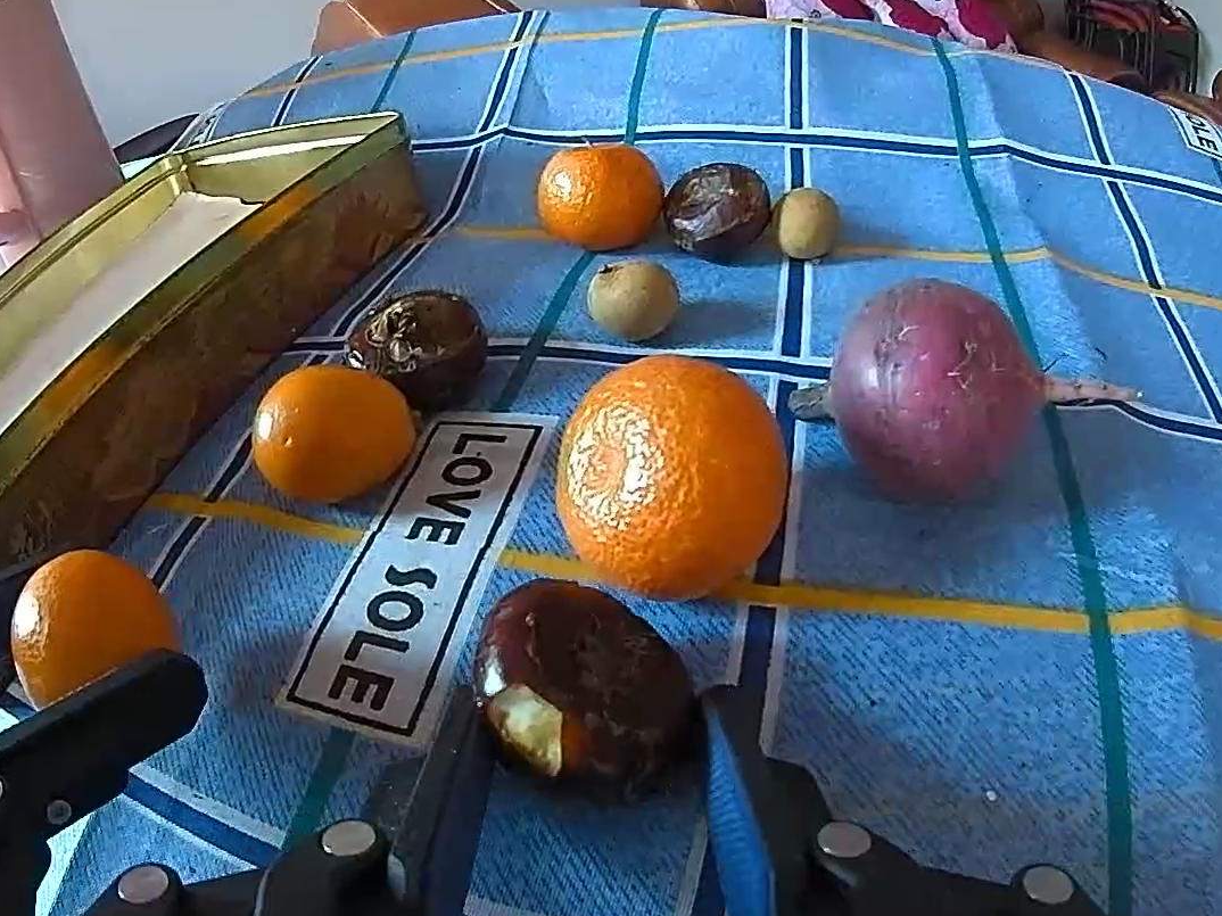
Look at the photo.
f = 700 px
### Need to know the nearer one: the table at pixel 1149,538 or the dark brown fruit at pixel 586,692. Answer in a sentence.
Between the table at pixel 1149,538 and the dark brown fruit at pixel 586,692, the lens is nearest to the dark brown fruit.

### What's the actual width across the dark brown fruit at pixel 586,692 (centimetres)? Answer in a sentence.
The physical width of the dark brown fruit at pixel 586,692 comes out to 3.8 centimetres.

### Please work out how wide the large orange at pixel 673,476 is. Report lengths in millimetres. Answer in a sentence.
Width-wise, the large orange at pixel 673,476 comes in at 45 millimetres.

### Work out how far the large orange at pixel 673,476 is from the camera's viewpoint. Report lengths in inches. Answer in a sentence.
From the lens, the large orange at pixel 673,476 is about 4.9 inches away.

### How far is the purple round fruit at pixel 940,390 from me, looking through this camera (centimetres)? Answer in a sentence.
The z-distance from the camera to the purple round fruit at pixel 940,390 is 12.7 centimetres.

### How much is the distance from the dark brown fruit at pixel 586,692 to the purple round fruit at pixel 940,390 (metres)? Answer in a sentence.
The direct distance between the dark brown fruit at pixel 586,692 and the purple round fruit at pixel 940,390 works out to 0.091 metres.

